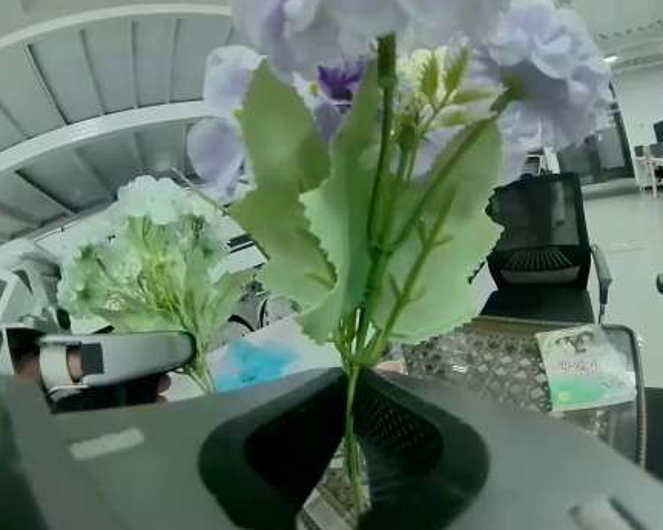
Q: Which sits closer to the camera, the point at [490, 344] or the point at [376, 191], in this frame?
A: The point at [376, 191].
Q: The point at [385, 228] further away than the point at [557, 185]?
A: No.
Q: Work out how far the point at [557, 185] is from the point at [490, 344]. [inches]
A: 34.2 in.
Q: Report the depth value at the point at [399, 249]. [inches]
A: 3.6 in.
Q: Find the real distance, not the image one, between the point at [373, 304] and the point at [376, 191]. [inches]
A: 1.8 in.
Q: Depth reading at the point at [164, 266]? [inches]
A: 6.8 in.
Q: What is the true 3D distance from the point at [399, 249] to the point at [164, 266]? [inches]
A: 7.2 in.
